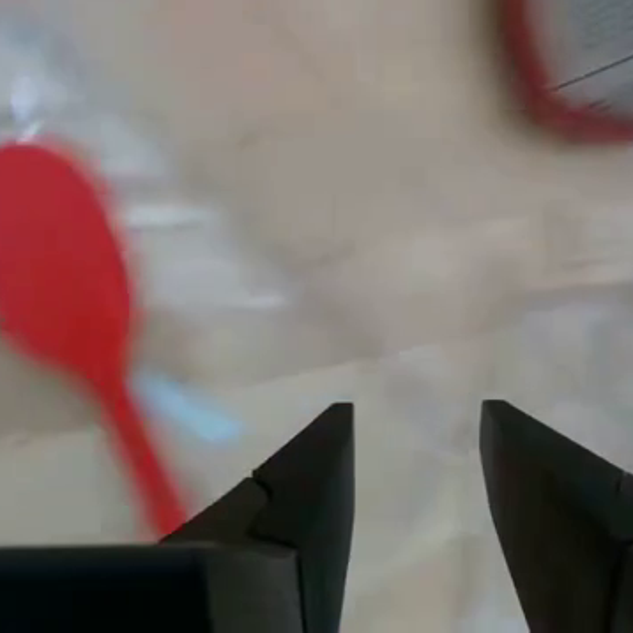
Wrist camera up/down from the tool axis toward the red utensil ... up
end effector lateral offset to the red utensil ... 10.4 cm to the left
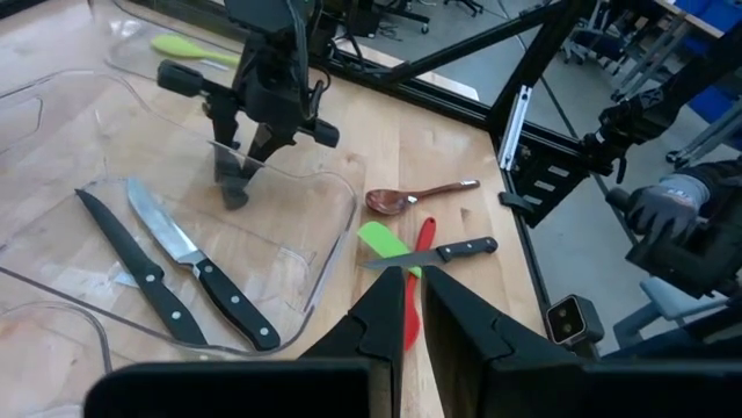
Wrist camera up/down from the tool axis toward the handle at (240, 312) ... down
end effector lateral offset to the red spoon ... 4.9 cm to the right
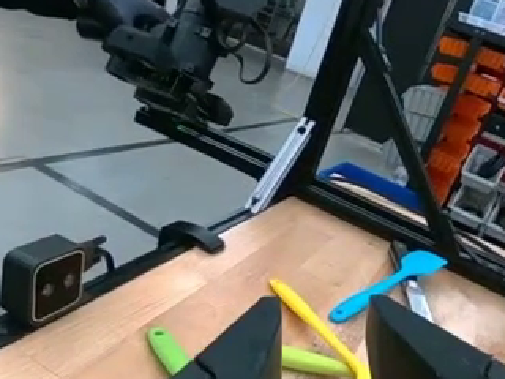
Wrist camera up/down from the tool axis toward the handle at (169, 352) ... down
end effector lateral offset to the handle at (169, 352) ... 8.1 cm to the left
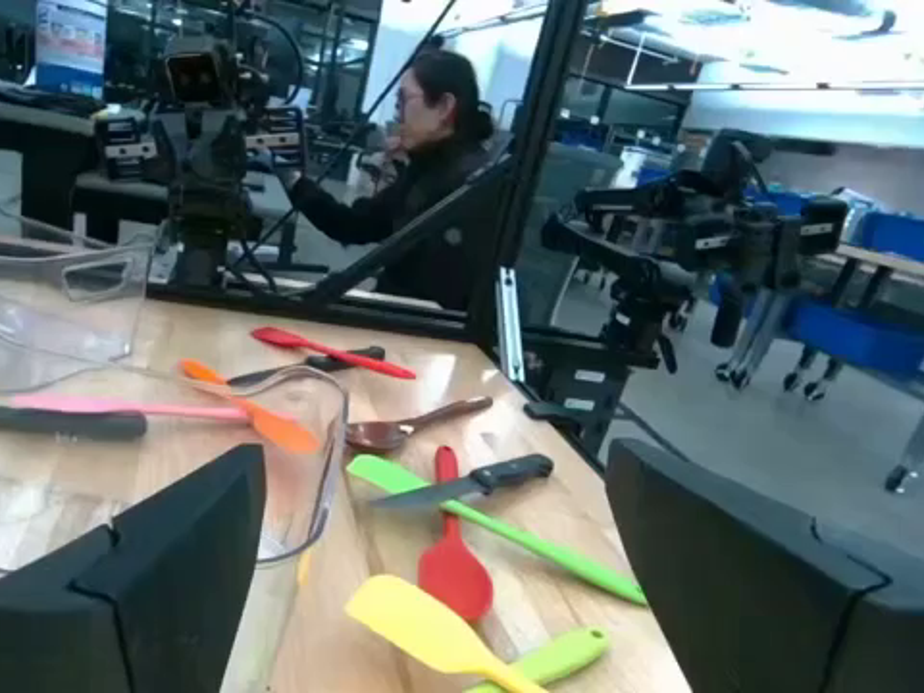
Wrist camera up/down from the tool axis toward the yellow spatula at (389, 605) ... down
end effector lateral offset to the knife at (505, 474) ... 8.5 cm to the right
